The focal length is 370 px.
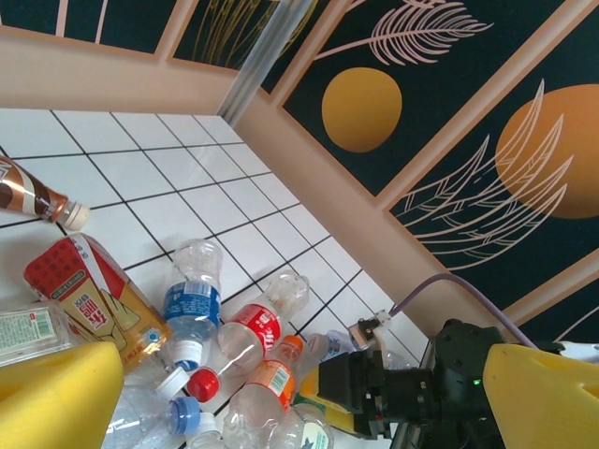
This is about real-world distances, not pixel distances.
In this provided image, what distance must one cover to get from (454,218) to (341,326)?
33.6 cm

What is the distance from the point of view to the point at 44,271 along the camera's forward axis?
33.8cm

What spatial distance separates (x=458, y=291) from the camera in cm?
78.4

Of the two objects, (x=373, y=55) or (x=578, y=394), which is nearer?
(x=578, y=394)

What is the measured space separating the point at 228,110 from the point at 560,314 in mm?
841

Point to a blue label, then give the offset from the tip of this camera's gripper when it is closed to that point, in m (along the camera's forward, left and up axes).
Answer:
(192,307), offset (0.307, 0.115, -0.053)

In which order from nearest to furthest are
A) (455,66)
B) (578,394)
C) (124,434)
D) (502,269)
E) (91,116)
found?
1. (578,394)
2. (124,434)
3. (91,116)
4. (455,66)
5. (502,269)

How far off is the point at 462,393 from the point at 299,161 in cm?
63.6

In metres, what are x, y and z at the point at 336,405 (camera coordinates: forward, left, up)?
(0.391, -0.041, -0.190)

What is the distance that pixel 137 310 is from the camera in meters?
0.35

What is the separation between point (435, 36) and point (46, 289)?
0.73 m

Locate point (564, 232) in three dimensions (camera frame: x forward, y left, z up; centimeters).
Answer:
(66.8, -48.7, -1.1)

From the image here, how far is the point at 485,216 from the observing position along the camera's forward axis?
2.384 feet

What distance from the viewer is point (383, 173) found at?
80.3cm

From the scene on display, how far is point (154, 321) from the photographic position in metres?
0.35

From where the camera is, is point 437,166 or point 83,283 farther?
point 437,166

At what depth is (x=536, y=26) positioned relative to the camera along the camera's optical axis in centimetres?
61.3

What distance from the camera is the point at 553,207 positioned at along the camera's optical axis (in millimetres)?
666
